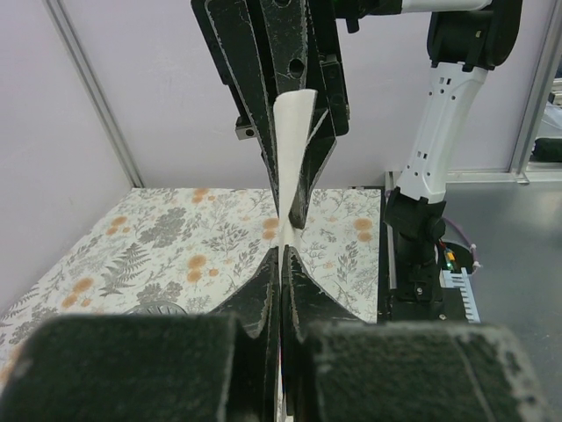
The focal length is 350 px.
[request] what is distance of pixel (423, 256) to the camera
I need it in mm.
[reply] 578mm
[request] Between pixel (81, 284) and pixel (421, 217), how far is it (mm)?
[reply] 672mm
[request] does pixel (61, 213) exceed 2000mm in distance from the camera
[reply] no
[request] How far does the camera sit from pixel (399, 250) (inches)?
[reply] 23.4in
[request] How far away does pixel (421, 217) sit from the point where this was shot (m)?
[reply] 0.517m
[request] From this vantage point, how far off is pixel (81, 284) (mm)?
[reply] 706mm
